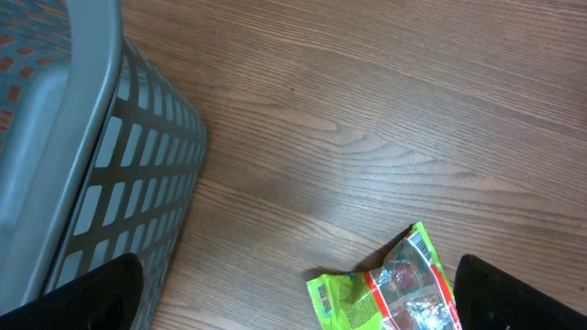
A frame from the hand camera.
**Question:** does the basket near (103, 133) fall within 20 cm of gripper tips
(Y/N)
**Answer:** Y

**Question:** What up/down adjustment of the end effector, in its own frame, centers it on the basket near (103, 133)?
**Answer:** 3.4 cm up

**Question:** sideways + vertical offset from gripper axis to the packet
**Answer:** 11.6 cm to the right, then 21.1 cm down

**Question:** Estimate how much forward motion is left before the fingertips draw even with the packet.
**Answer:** around 16.7 cm

